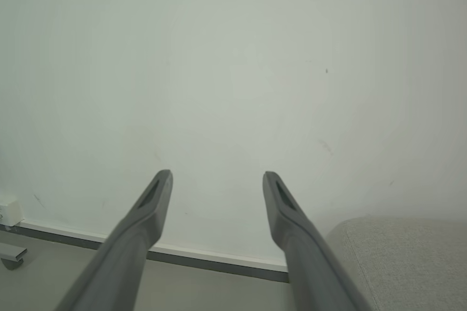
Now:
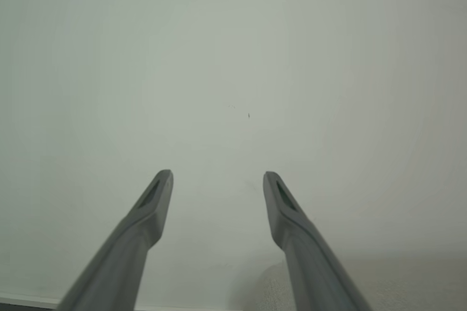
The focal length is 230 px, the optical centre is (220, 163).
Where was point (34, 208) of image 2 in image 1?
[120, 165]
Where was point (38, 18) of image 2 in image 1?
out of view
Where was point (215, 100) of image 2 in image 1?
[283, 59]
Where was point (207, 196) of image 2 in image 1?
[272, 155]
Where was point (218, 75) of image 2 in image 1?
[288, 32]
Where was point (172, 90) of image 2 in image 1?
[241, 51]
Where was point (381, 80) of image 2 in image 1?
out of view
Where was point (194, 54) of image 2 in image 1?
[264, 12]
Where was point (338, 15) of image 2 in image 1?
out of view
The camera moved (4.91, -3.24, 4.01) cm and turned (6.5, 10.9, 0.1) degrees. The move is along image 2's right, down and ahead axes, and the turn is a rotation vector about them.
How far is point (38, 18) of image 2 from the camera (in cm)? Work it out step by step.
Match in image 1: out of view, so can't triangulate
Estimated depth ~ 44.7 cm
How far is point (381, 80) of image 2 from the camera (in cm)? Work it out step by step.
Match in image 1: out of view, so can't triangulate
Estimated depth ~ 45.4 cm
